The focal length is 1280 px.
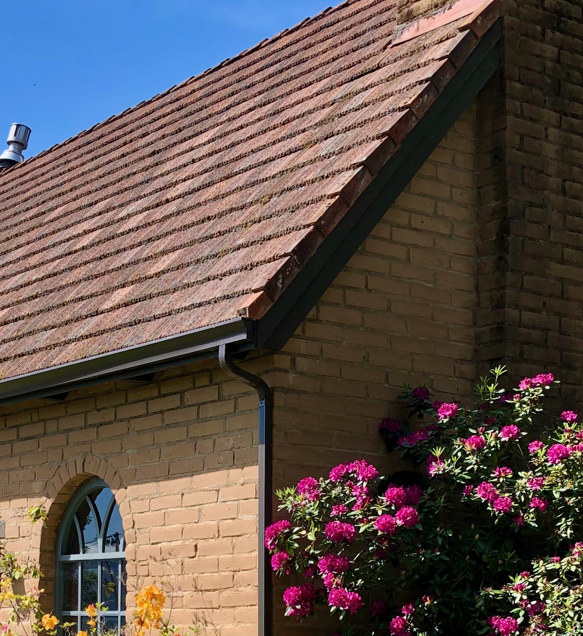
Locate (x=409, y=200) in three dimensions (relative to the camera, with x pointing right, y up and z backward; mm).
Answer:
(936, 931, -10469)

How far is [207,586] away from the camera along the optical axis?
9.32m

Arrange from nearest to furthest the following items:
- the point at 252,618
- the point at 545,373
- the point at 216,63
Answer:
the point at 252,618, the point at 545,373, the point at 216,63

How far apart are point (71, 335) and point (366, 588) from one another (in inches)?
149

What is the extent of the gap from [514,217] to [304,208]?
81.0 inches

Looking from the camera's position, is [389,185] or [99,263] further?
[99,263]

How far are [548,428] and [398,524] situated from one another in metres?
2.35

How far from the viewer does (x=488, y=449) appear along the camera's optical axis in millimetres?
9032

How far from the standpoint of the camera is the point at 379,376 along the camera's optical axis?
9983mm

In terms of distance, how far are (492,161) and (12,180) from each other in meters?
9.96

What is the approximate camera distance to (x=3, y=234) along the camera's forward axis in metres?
16.2

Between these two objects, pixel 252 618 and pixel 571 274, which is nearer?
pixel 252 618

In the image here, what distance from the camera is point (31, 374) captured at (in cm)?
1068

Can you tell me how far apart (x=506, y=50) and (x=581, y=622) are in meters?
5.17

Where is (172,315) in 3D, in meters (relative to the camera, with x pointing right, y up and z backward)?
(-0.92, 0.02, -9.81)

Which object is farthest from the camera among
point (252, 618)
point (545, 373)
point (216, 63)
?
point (216, 63)

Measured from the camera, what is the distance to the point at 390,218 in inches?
405

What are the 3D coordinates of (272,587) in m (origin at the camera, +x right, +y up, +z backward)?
(-0.13, -1.90, -8.89)

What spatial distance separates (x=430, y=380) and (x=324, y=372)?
118 cm

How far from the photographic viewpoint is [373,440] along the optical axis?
978 centimetres

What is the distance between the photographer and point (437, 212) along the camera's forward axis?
34.9 ft

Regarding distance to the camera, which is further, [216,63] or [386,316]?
[216,63]

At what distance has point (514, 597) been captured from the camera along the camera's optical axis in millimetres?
8371
